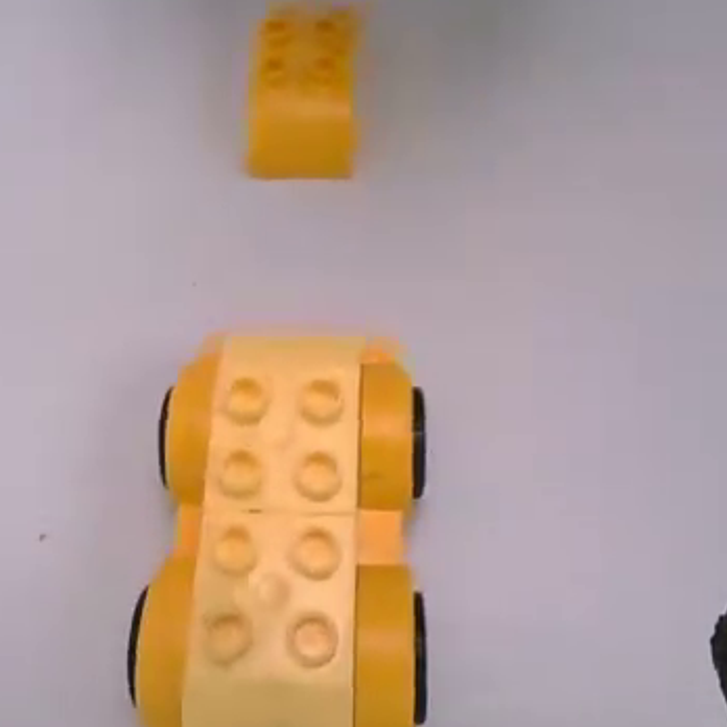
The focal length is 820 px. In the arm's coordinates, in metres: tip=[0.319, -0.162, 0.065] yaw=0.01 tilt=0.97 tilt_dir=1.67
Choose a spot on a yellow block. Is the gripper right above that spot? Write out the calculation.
Yellow block: pixel (268, 690)
Spot straight below the gripper: (366, 682)
Gap right in the image ≈ -0.017 m
Gap up in the image ≈ -0.002 m
Image right, in the arm's axes = (cos(yaw), sin(yaw)) = (cos(0.01), sin(0.01)) = (1.000, 0.010)
Image up, in the arm's axes = (-sin(yaw), cos(yaw)) = (-0.010, 1.000)
Move = gap right × image right + gap up × image up = -0.017 × (1.000, 0.010) + (-0.002) × (-0.010, 1.000) = (-0.017, -0.002) m
Target = tip + move = (0.319, -0.162) + (-0.017, -0.002) = (0.302, -0.164) m
Distance to move = √((-0.017)² + (-0.002)²) = 0.017 m
Lined up (within 0.02 m)? 0.017 < 0.02, so yes
